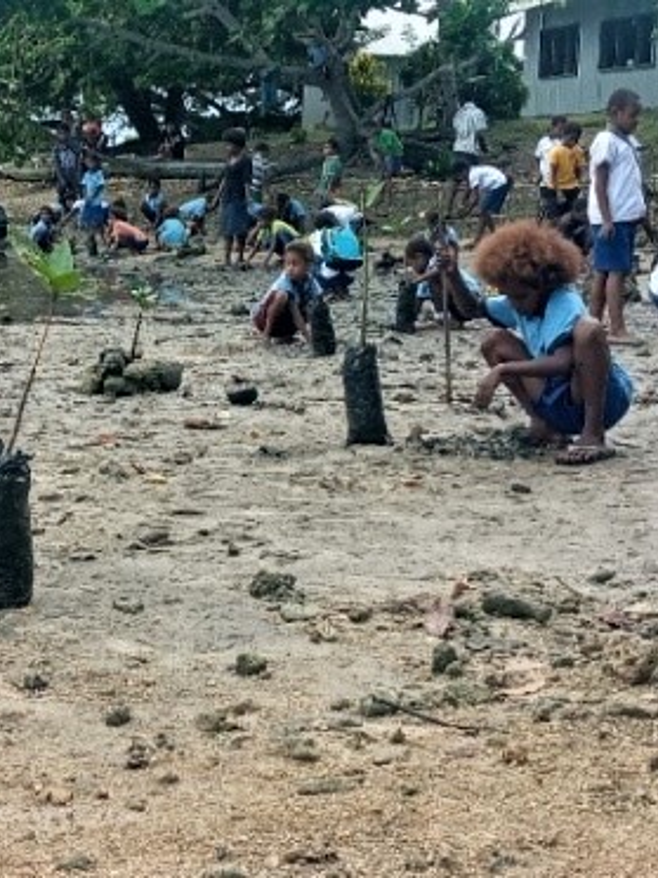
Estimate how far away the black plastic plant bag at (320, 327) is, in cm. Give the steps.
Edges: (319, 299), (324, 356)
Actual size ≈ 38.7 cm
Apparent size = √((324 - 319)² + (356 - 299)²) = 57 px
Focal length ≈ 1540 px
Depth = focal length · actual size / apparent size = 1540 · 38.7 / 57 = 1045.6 cm
